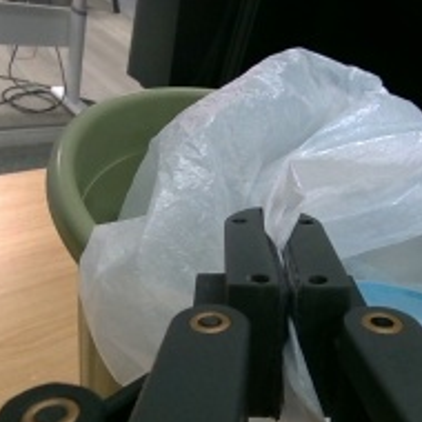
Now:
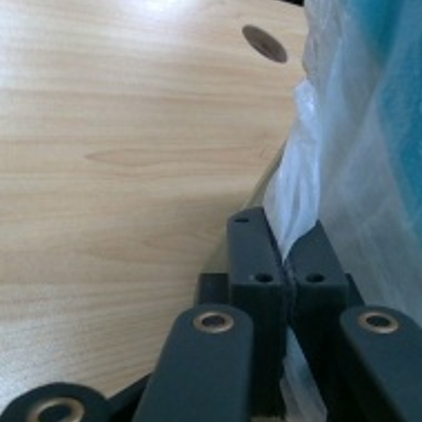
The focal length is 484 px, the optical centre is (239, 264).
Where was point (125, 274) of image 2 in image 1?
out of view
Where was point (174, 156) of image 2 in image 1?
[66, 322]
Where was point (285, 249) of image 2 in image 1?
on the gripper
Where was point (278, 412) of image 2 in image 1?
on the gripper
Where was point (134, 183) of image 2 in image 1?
[32, 355]
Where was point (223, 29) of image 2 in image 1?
hidden
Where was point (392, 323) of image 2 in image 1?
on the gripper
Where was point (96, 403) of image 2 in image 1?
on the gripper
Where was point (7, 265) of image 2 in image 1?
out of view
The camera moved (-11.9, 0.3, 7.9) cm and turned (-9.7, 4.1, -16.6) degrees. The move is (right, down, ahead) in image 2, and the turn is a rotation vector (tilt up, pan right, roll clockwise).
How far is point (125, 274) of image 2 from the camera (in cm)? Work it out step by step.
In image 1: out of view, so can't triangulate
Depth ~ 21.6 cm
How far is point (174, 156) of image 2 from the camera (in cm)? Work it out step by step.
In image 1: (66, 322)
Lens distortion: small
Corrected for the turn = (66, 322) rotated by (9.7, -4.1, 16.6) degrees = (28, 183)
Shift in x = 28 - 174 = -146 px
Pixels from centre = 28 - 239 = -211 px
Depth = (focal length * move right - pixels from centre * move ahead) / shift = (484 * (-11.9) - (-211) * 7.9) / (-146) = (-5759.6 - (-1666.9)) / (-146) = -4092.7 / (-146) = 28.0 cm
